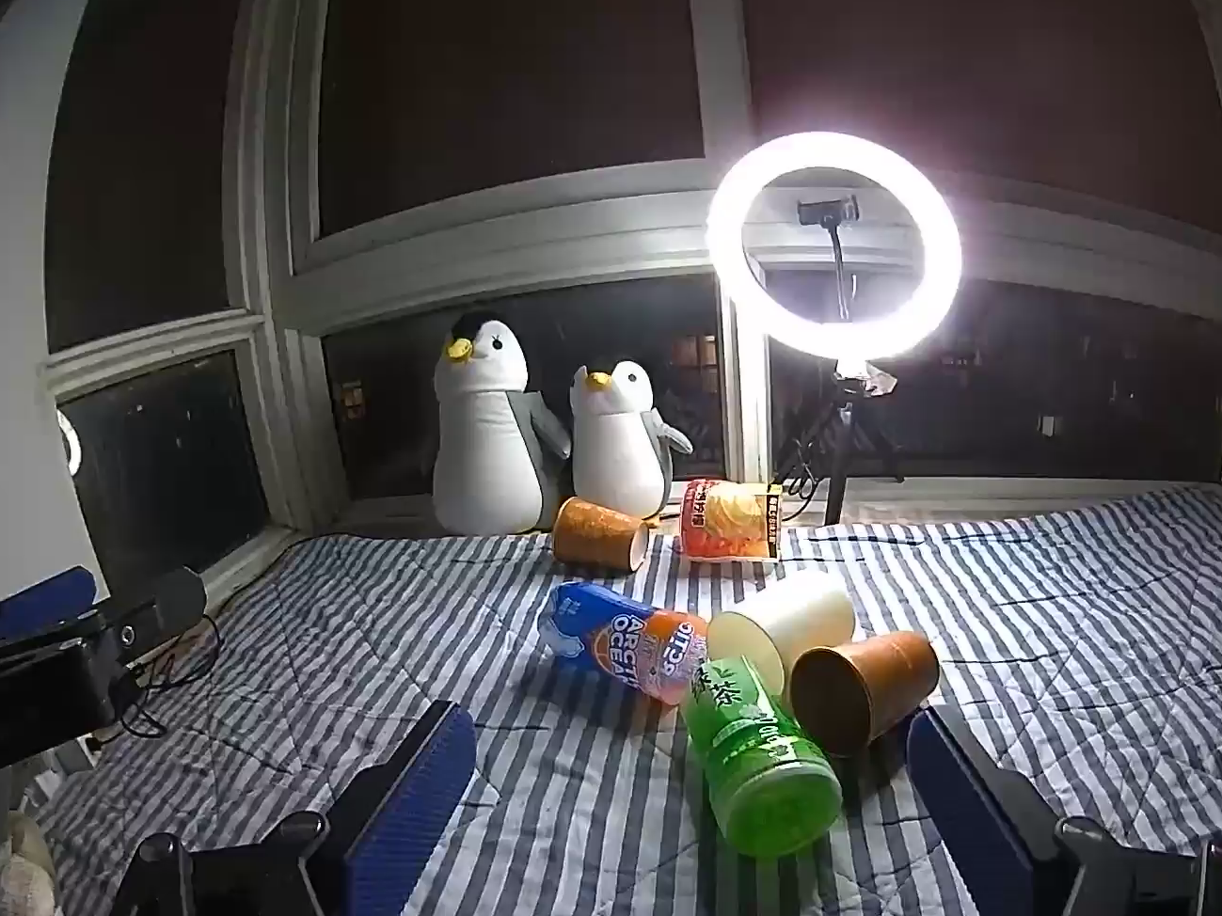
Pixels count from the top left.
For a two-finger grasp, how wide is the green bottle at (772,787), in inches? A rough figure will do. 2
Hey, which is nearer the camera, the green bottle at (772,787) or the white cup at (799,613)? green bottle
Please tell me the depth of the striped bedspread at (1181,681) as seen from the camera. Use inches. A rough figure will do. 14
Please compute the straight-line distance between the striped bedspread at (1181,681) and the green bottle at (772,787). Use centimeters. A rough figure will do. 38
